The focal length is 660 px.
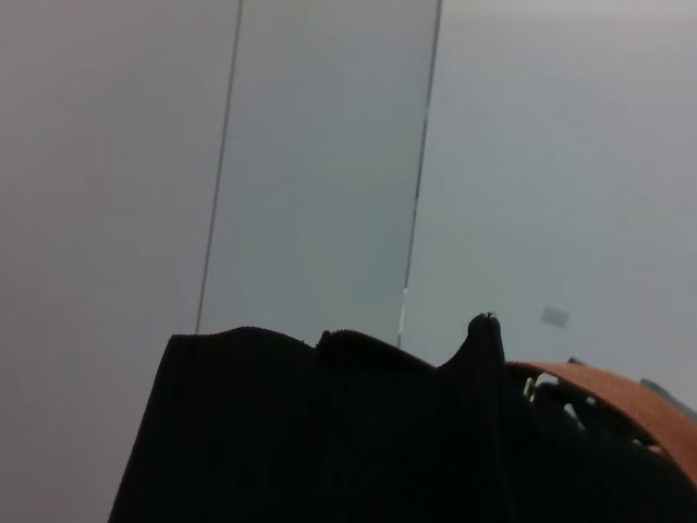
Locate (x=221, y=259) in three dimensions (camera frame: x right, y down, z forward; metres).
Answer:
(-0.105, -0.004, 0.582)

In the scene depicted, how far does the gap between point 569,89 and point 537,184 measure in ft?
0.420

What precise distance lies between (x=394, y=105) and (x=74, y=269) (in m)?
0.518

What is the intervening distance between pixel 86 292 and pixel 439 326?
542mm

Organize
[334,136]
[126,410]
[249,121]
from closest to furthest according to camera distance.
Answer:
[126,410]
[249,121]
[334,136]

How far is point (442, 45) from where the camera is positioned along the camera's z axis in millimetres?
951

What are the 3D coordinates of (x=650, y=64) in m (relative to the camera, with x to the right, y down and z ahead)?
(0.380, -0.246, 0.823)

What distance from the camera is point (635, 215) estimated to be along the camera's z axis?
0.809 meters

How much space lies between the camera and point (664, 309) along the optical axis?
78.3 centimetres

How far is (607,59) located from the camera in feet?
2.780

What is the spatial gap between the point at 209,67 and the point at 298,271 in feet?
0.760

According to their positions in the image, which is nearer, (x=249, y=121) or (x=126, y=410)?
(x=126, y=410)

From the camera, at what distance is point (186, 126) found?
53.2cm

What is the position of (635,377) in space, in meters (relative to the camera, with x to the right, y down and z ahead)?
(0.346, 0.133, 0.788)

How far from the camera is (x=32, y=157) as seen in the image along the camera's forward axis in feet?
1.386

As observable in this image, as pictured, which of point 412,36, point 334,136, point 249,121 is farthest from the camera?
point 412,36

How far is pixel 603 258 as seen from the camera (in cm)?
82.0

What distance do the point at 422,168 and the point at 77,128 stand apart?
22.56 inches

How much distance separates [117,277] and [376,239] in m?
0.414

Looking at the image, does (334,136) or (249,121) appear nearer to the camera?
(249,121)

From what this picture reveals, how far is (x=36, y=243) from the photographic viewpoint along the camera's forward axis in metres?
0.431

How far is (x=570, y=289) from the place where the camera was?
0.833 metres

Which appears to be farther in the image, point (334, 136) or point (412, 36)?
point (412, 36)
